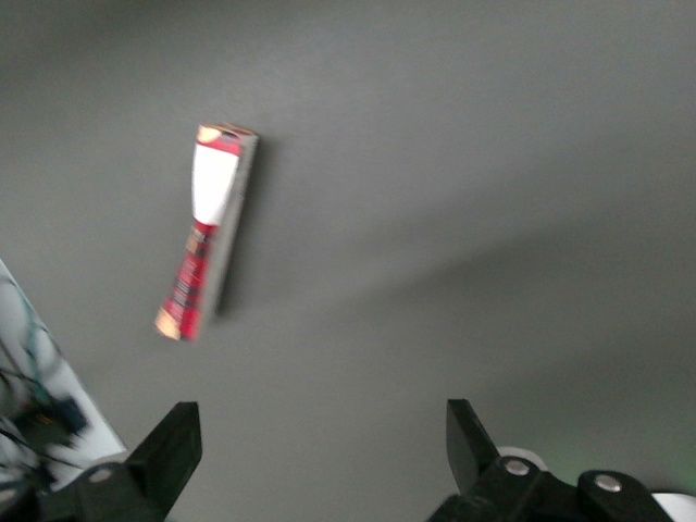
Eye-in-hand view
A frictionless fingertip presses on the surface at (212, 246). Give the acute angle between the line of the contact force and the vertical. 71°
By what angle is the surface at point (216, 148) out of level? 1°
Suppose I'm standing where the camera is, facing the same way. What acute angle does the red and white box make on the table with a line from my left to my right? 70°
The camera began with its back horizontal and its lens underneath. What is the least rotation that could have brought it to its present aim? 16°
